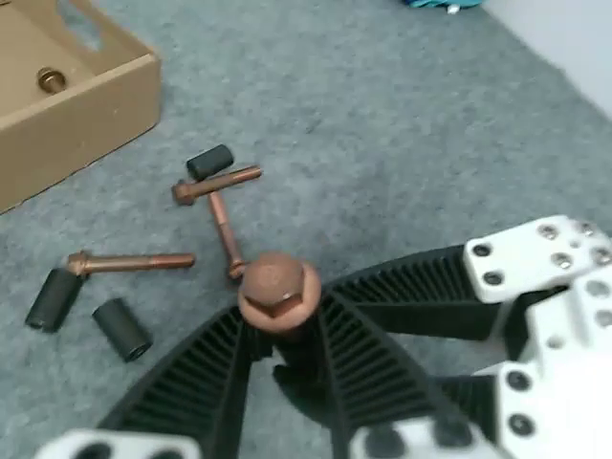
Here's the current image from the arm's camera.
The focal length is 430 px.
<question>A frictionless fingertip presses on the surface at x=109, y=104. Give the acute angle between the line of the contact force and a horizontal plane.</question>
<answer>1 degree</answer>
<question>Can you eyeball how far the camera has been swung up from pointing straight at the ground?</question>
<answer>36 degrees</answer>
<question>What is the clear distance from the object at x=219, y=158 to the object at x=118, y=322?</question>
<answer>11 centimetres</answer>
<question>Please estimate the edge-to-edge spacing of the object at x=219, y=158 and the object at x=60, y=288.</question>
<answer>11 centimetres</answer>
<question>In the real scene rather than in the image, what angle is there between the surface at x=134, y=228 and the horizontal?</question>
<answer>0 degrees</answer>
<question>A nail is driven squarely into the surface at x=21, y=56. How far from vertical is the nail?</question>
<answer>1 degree</answer>
